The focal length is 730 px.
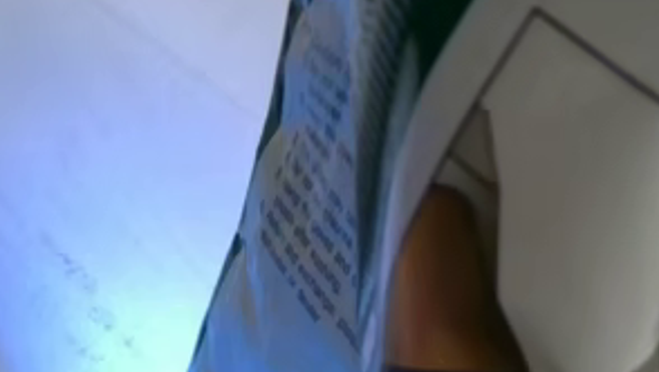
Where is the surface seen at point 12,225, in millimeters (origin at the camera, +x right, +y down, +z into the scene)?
(-104, 13, 254)

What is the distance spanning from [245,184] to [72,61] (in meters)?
0.070

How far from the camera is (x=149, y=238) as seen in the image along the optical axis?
244 millimetres

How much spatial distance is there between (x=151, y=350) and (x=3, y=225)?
65 millimetres

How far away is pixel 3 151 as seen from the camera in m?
0.254

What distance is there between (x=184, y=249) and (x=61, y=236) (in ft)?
0.139

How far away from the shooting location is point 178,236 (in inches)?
9.53

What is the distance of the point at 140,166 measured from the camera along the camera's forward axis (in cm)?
24.5

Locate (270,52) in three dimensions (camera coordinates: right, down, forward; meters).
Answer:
(-0.018, -0.042, 0.236)

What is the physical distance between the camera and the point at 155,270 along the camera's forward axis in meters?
0.244

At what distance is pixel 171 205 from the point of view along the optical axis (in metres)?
0.242

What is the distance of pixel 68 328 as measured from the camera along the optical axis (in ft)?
0.820

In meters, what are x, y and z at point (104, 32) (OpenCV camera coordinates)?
(-0.072, -0.049, 0.247)

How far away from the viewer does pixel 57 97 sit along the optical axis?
0.250 m

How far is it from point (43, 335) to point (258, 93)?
0.356 feet

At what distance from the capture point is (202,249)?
0.788ft
